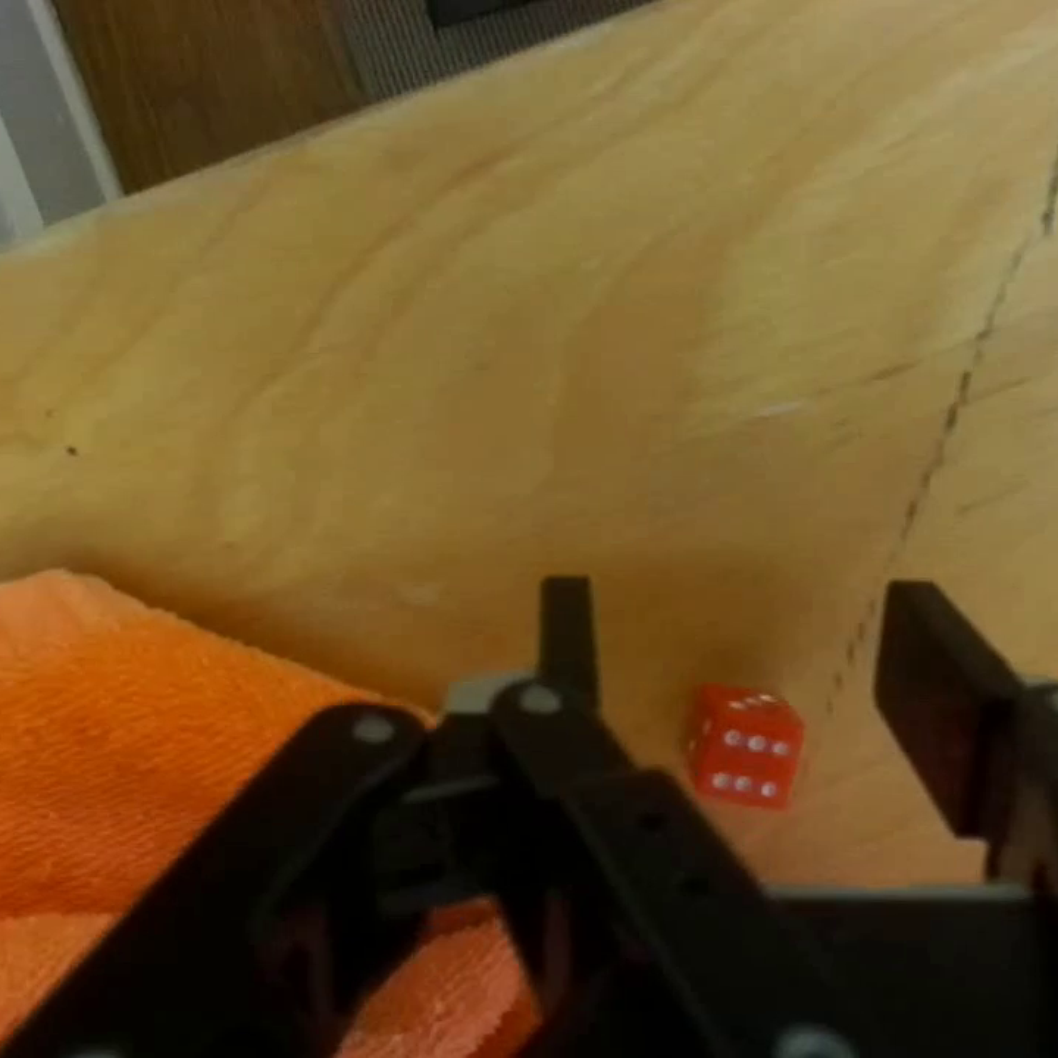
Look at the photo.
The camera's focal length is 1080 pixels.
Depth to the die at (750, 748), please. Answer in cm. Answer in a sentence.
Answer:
The estimated depth of the die at (750, 748) from the camera is 16.9 centimetres.
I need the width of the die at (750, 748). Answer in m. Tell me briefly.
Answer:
Width-wise, the die at (750, 748) comes in at 0.018 metres.
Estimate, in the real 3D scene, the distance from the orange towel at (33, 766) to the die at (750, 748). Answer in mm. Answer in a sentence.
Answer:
A straight line from the orange towel at (33, 766) to the die at (750, 748) would be 114 millimetres long.
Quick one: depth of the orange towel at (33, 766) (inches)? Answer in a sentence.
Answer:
The z-distance from the camera to the orange towel at (33, 766) is 6.7 inches.
